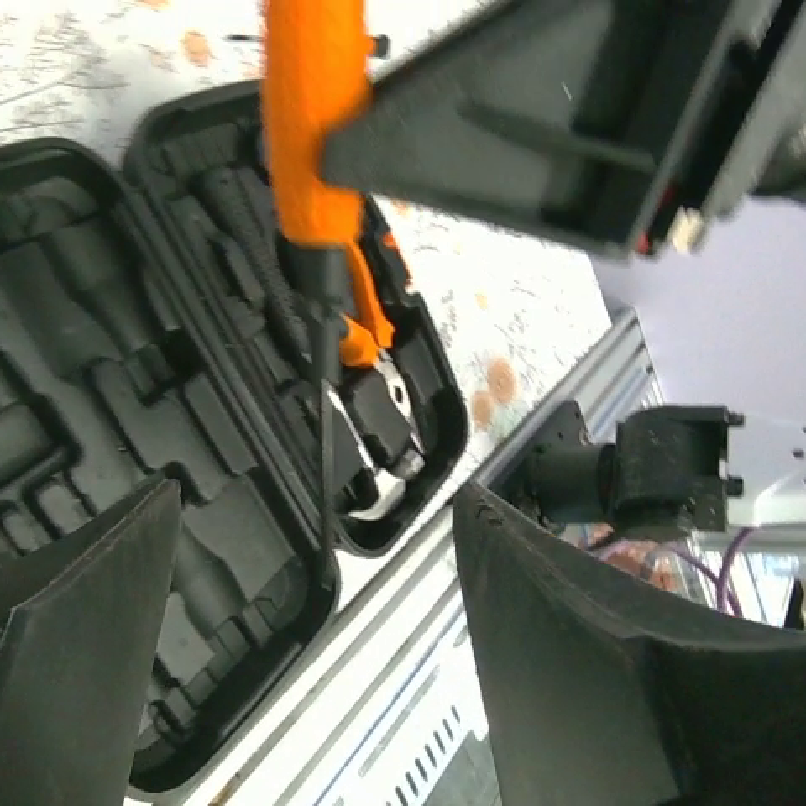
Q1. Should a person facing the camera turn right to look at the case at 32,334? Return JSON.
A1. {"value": "yes"}

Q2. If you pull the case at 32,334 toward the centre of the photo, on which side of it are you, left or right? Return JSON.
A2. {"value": "right"}

